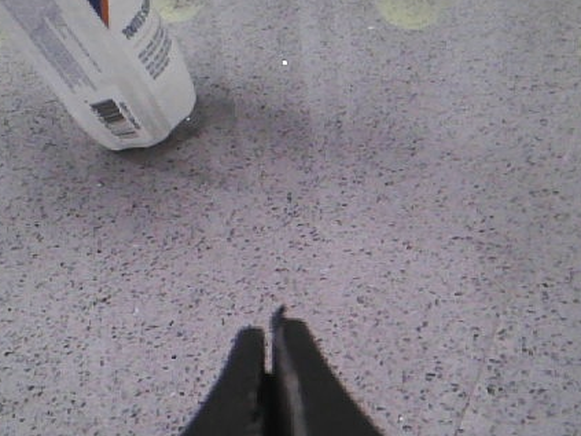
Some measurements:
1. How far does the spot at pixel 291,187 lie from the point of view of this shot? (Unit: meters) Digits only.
0.362
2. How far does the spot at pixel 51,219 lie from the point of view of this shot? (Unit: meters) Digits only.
0.361
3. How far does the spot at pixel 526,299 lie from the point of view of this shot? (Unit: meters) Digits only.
0.295
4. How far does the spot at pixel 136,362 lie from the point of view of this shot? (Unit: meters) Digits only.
0.288
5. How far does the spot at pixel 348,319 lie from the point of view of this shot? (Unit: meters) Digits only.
0.295
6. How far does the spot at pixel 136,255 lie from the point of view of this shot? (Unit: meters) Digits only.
0.335
